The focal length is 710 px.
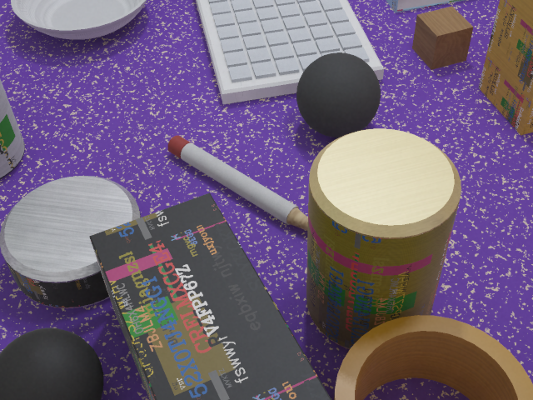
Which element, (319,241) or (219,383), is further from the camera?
(319,241)

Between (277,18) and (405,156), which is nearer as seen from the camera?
(405,156)

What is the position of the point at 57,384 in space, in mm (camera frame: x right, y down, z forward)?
(-100, 88, 339)

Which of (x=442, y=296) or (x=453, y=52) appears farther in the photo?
(x=453, y=52)

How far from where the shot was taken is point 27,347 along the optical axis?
347 millimetres

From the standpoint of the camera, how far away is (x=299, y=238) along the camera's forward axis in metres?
0.46

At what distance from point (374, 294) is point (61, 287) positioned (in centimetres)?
18.1

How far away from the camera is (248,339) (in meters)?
0.33

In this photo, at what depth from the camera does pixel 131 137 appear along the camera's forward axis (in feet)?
1.75

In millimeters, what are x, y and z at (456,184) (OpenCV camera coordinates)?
(92, -7, 341)

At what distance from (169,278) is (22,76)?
0.31 m

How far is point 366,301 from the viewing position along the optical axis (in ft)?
1.19

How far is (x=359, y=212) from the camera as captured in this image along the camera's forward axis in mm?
329

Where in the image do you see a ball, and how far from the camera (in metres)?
(338,94), 0.482 metres

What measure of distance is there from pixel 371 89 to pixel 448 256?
0.13 metres

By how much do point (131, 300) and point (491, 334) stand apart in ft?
0.68

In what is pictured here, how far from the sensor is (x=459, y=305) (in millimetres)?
423

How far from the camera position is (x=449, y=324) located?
1.176 ft
